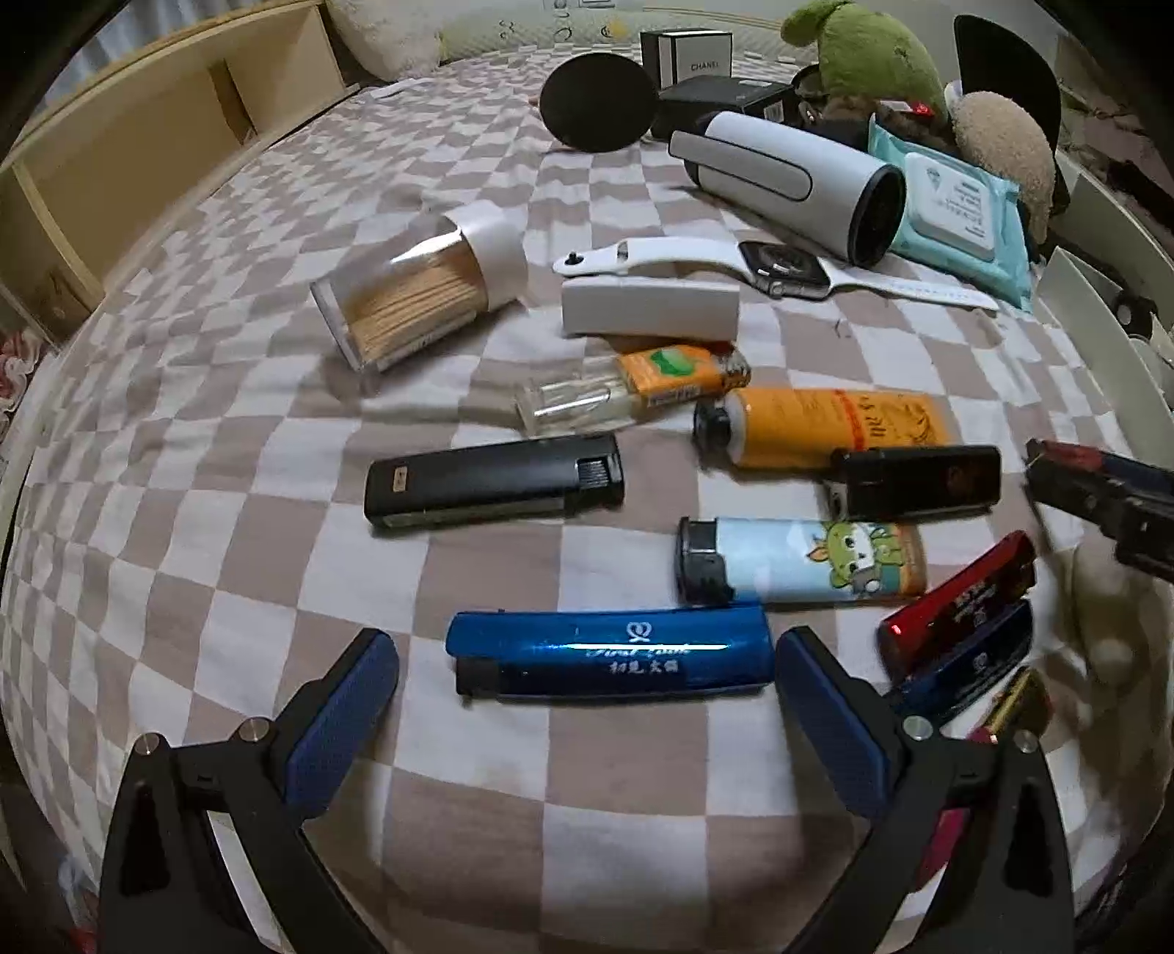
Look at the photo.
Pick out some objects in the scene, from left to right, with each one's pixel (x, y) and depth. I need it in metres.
toothpick container: [422, 285], 0.159 m
black lighter: [573, 473], 0.127 m
white rectangular box: [675, 308], 0.144 m
blue lighter: [678, 652], 0.100 m
orange tube: [753, 427], 0.123 m
white smartwatch: [778, 270], 0.174 m
white cylindrical device: [850, 202], 0.151 m
black lighter: [883, 484], 0.116 m

